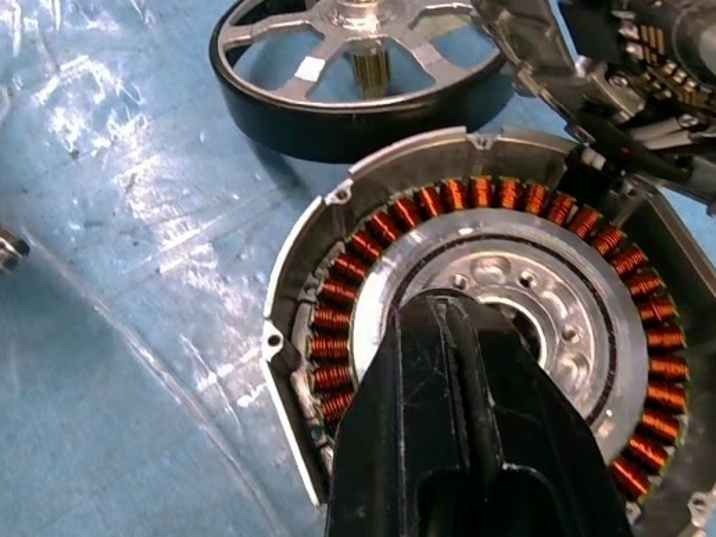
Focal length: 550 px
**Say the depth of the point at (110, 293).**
~0.147 metres

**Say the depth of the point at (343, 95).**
~0.167 metres

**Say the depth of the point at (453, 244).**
~0.119 metres

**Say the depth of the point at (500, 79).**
~0.127 metres

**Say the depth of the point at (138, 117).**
~0.167 metres

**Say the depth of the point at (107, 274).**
~0.149 metres

